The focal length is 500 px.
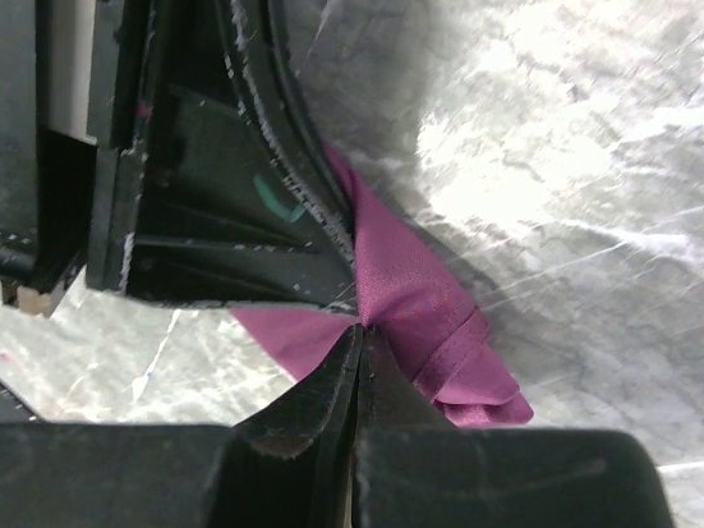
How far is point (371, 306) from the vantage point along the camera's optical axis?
0.469 feet

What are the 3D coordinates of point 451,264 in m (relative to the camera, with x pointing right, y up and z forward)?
(0.033, 0.000, 0.165)

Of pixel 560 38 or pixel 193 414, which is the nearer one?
pixel 560 38

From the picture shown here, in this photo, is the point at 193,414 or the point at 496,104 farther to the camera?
the point at 193,414

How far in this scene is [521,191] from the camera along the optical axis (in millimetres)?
145

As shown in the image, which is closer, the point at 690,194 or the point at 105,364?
the point at 690,194

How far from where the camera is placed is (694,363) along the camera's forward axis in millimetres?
142

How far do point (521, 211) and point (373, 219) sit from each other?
44 mm

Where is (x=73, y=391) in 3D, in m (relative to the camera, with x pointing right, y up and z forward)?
(-0.172, -0.079, 0.317)

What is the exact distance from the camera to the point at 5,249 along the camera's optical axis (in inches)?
4.56

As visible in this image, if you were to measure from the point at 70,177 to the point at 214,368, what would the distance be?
145 mm

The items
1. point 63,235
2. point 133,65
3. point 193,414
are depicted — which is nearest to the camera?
point 133,65

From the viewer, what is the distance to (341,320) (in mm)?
178

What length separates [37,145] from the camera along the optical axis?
3.91 inches

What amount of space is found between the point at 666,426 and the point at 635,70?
0.110 metres

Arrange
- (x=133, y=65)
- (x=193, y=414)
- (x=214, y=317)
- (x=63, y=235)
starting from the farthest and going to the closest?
1. (x=193, y=414)
2. (x=214, y=317)
3. (x=63, y=235)
4. (x=133, y=65)

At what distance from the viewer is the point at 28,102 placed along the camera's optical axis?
9.4 cm

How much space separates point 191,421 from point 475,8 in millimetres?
238

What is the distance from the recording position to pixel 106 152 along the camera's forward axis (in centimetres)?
10.7

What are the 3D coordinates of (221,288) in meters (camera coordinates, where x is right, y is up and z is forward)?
(-0.038, -0.007, 0.150)

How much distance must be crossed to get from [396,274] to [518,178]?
0.148ft

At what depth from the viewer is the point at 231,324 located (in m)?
0.226

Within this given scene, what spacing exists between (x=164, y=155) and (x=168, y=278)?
3.9 centimetres
